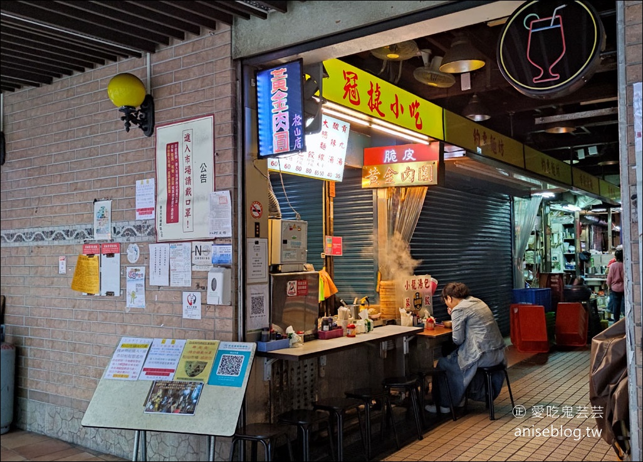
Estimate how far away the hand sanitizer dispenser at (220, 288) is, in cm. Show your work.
Endpoints: (218, 267), (218, 305)
Physical span: about 30.6 cm
Span in the image = 305 - 267 = 38 px
Focal length: about 560 px
Distance from the camera = focal length * physical span / span in the image = 560 * 30.6 / 38 = 450.9 cm
